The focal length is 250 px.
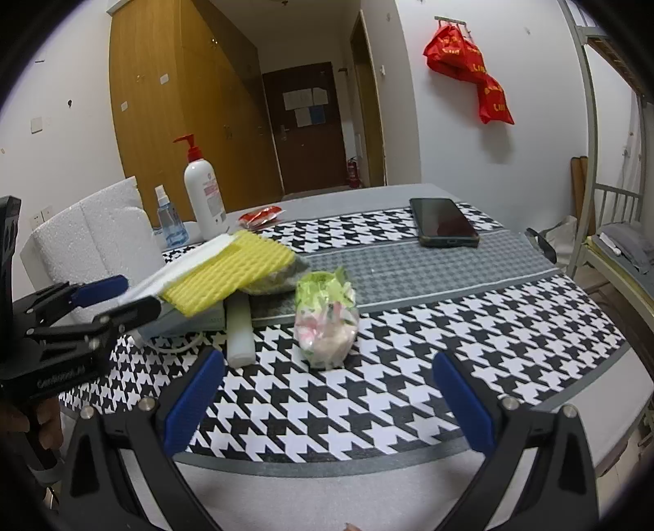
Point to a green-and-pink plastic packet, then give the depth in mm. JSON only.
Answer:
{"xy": [327, 322], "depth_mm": 160}

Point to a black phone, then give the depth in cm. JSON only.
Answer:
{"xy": [443, 220], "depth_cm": 30.9}

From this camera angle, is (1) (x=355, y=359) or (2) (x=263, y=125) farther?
(2) (x=263, y=125)

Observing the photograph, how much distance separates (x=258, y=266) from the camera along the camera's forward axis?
0.19 metres

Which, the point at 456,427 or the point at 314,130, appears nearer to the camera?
the point at 456,427

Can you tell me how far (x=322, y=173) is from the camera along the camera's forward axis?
3.69 metres

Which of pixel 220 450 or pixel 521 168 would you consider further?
pixel 521 168

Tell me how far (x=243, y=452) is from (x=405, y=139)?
5.245 feet

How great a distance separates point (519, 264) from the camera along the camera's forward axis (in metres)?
0.22

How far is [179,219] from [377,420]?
502mm

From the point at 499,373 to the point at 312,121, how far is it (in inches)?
155.26

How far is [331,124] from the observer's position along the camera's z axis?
10.691 feet

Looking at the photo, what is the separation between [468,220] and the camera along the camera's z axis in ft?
1.08

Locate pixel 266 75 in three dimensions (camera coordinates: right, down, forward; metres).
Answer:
(-0.919, -3.051, 2.772)

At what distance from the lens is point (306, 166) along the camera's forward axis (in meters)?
3.62

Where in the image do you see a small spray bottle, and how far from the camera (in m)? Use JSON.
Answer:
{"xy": [169, 222], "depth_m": 0.423}

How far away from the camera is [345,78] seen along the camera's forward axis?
9.228 ft

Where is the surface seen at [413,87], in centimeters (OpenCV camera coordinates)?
(43.7, -98.0, 95.2)

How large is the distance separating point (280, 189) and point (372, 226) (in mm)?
3621

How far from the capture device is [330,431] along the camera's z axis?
0.12m
